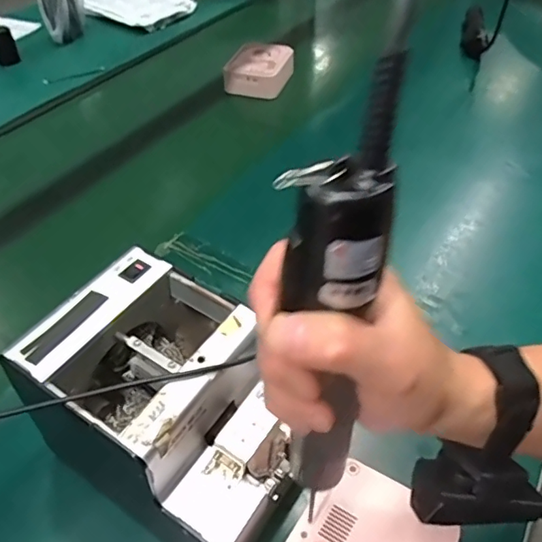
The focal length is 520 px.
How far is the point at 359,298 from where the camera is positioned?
210 mm

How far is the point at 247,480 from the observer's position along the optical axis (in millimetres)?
348

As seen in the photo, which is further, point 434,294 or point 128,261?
point 434,294

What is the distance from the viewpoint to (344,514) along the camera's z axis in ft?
1.201

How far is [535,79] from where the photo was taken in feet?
3.064

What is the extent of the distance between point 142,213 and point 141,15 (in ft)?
1.332

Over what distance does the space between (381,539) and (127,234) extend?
0.934 meters

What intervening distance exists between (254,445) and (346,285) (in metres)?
0.179

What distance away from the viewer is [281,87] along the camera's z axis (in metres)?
0.907

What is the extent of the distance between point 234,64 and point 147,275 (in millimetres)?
628

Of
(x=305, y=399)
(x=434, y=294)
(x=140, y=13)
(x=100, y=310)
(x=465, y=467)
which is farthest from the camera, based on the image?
(x=140, y=13)

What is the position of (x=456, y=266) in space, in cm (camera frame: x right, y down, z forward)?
(21.7, -0.5, 60.5)

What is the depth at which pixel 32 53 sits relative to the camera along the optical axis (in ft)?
3.366

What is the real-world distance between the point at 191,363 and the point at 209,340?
0.78 inches

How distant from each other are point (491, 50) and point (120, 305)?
914mm

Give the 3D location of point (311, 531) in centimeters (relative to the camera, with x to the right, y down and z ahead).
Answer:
(2.8, 18.0, 35.9)

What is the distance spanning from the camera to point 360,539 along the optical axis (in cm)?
35.3

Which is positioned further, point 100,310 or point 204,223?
point 204,223

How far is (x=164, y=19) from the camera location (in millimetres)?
1103

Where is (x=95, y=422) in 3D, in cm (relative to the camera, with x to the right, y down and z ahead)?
(-10.4, 9.0, 30.6)

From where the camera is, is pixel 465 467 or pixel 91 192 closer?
pixel 465 467

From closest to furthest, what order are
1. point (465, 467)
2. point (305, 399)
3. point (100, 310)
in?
point (305, 399) → point (465, 467) → point (100, 310)

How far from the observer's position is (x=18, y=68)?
98.9 cm
